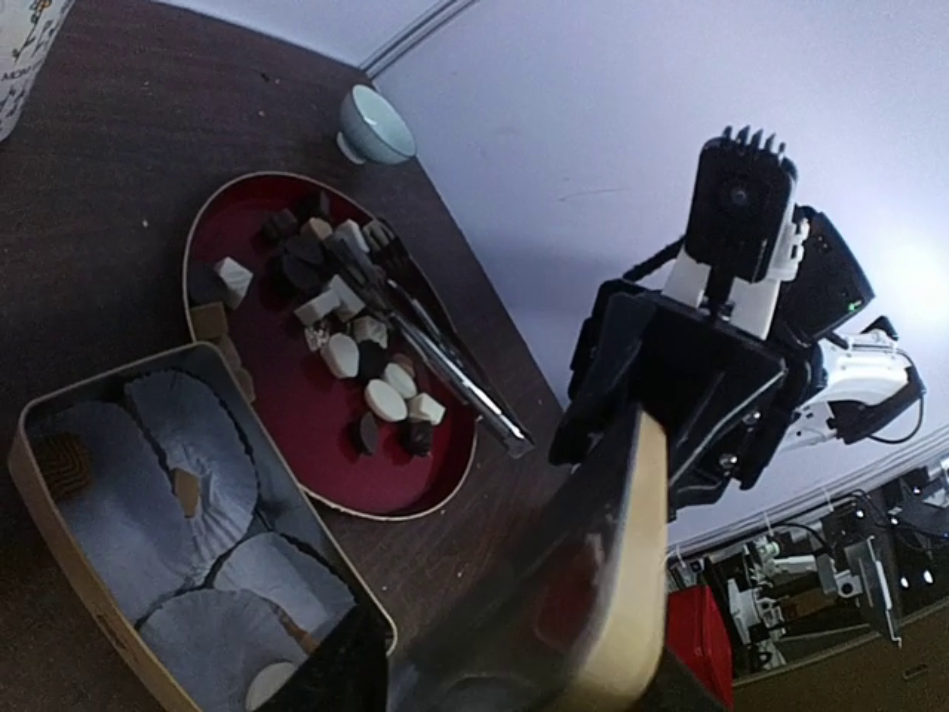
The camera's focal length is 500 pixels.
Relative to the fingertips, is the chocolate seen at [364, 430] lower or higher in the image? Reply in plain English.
The chocolate seen at [364, 430] is higher in the image.

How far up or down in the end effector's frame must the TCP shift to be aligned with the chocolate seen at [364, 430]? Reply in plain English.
The gripper should go 0.096 m down.

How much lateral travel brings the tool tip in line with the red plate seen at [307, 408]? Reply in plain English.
From here, 0.127 m to the left.

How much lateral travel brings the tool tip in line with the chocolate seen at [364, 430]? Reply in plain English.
From here, 0.092 m to the left.

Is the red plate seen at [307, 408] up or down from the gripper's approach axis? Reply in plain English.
It's down in the gripper's frame.

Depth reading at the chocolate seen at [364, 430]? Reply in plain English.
0.348 m, roughly.

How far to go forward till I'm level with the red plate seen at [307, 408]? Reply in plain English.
0.224 m along the approach axis.

